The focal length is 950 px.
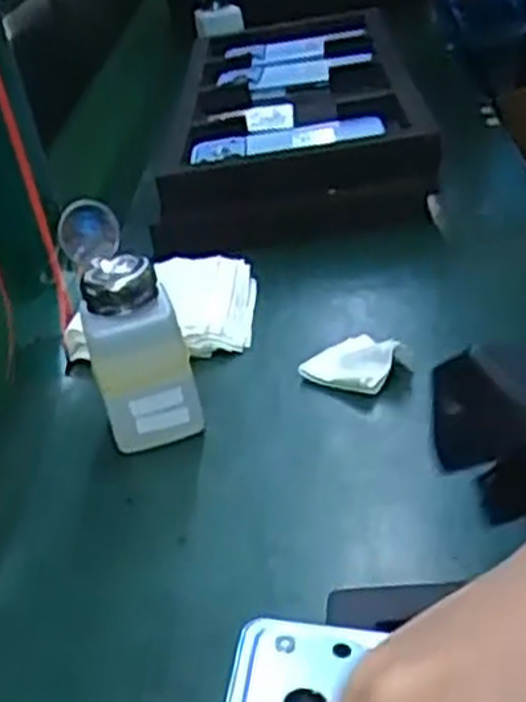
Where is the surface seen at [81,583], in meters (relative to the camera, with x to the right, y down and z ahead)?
(-0.086, 0.111, 0.445)

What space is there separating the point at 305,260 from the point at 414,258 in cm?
8.0

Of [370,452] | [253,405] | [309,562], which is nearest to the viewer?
[309,562]

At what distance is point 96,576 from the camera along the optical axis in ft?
1.47

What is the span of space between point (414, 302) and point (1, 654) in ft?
1.15

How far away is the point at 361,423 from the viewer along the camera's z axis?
53.3 cm

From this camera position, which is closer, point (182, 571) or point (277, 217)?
point (182, 571)

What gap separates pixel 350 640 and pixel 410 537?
115 mm

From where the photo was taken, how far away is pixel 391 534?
1.464 feet

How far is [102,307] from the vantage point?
0.50 meters

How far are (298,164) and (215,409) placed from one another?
0.26 meters

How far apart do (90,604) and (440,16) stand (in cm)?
102.9

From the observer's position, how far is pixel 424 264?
698 millimetres

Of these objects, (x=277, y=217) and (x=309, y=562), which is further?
(x=277, y=217)

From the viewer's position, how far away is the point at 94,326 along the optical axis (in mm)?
501

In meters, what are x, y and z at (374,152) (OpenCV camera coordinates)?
(0.083, -0.147, 0.722)

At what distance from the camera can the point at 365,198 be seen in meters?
0.72

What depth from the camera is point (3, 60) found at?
562 mm

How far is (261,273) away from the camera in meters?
0.71

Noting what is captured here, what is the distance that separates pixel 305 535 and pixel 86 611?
108 mm

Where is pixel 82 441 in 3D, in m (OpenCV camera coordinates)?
(-0.105, 0.053, 0.550)

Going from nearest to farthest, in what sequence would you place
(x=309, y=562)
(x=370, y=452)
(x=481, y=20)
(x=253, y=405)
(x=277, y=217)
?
(x=309, y=562)
(x=370, y=452)
(x=253, y=405)
(x=277, y=217)
(x=481, y=20)
